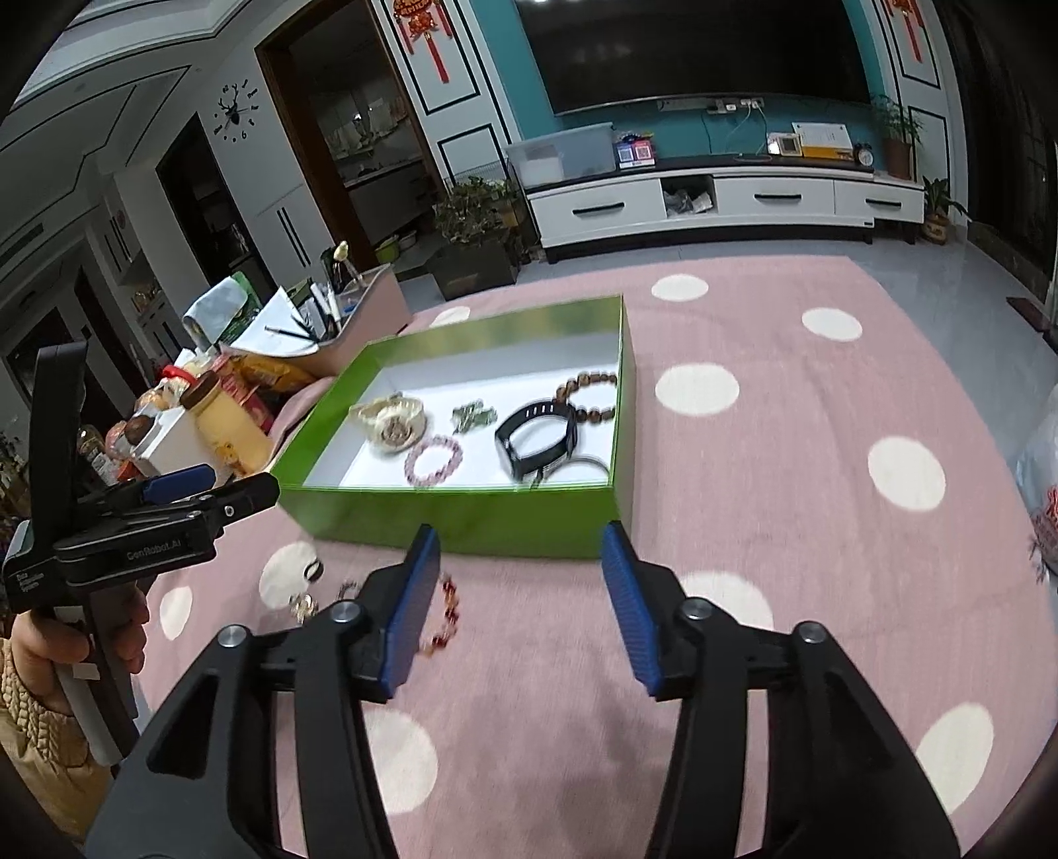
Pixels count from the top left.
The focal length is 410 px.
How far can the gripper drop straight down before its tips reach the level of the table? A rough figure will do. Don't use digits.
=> Eleven centimetres.
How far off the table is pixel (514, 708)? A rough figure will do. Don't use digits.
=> Zero centimetres.
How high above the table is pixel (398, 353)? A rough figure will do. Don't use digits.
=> Five centimetres.
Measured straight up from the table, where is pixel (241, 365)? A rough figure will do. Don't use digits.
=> Ten centimetres.
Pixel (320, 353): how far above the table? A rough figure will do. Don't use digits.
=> Six centimetres.
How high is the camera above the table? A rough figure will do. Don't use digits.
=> Twenty-two centimetres.
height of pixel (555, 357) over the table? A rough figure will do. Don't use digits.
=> Two centimetres.
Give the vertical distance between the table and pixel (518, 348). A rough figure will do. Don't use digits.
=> Three centimetres.
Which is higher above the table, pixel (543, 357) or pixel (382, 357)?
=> Pixel (382, 357).
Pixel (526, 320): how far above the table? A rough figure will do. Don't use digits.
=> Six centimetres.
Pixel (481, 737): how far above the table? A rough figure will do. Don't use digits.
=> Zero centimetres.
